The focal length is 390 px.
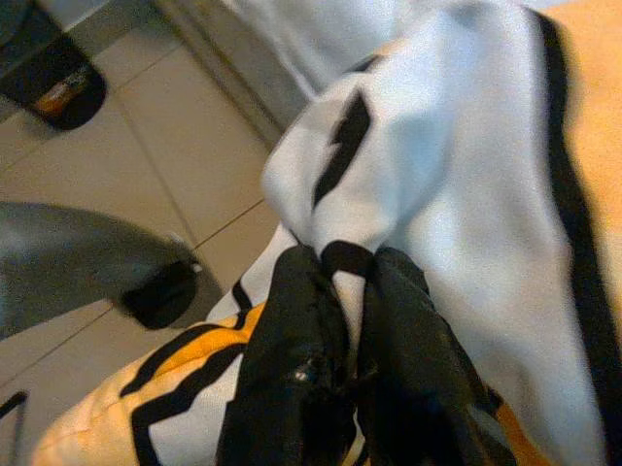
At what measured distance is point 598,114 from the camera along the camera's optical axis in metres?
0.093

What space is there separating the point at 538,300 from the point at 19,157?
4.125 feet

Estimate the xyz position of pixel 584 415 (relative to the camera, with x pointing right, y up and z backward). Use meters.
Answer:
(0.050, -0.034, -0.071)

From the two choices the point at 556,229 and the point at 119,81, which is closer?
the point at 556,229

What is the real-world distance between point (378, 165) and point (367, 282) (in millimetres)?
24

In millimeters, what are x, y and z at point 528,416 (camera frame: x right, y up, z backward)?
(44, -38, -79)

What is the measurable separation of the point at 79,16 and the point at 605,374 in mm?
1324

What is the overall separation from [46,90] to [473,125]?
115.3cm

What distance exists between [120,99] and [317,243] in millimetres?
1089

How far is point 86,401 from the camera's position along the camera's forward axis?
0.129 metres

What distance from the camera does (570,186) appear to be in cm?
8.5

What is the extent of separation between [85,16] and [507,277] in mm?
1315

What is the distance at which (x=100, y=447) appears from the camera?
0.379ft

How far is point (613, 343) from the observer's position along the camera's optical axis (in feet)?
0.236

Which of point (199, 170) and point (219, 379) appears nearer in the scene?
point (219, 379)

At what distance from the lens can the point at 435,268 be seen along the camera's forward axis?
0.093 m

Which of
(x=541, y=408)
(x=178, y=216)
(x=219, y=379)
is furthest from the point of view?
(x=178, y=216)

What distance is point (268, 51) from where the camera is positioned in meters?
0.319

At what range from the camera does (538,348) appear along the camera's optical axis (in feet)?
0.250

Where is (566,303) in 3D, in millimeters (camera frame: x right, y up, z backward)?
(50, -15, -77)

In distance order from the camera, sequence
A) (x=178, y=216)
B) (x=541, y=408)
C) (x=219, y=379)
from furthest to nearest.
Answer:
(x=178, y=216) → (x=219, y=379) → (x=541, y=408)

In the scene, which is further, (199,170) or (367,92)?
(199,170)

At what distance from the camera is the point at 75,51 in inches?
38.27
